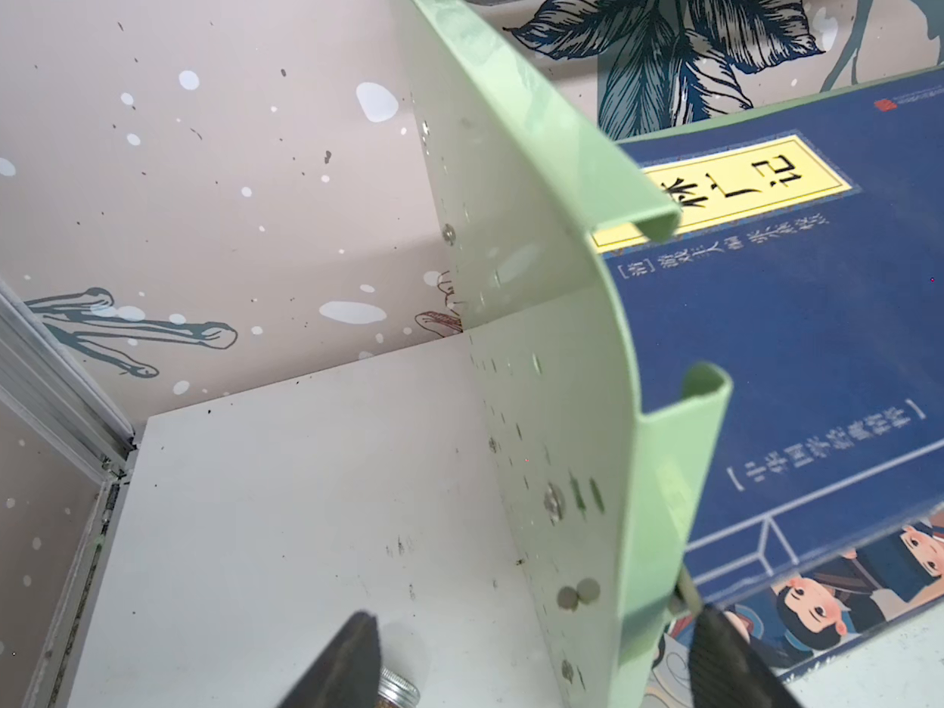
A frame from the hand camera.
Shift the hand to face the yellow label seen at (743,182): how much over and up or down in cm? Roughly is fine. Right 7 centimetres, up 6 centimetres
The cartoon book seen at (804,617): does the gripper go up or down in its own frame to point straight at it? Down
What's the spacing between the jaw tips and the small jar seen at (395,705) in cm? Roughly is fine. About 27 centimetres
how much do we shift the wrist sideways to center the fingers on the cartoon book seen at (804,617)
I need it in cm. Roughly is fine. Right 12 centimetres
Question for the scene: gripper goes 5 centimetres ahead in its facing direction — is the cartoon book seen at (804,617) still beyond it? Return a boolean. True
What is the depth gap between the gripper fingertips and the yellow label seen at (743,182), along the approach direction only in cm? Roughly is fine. About 11 centimetres
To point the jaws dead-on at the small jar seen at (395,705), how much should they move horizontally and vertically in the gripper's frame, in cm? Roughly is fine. Left 8 centimetres, down 23 centimetres
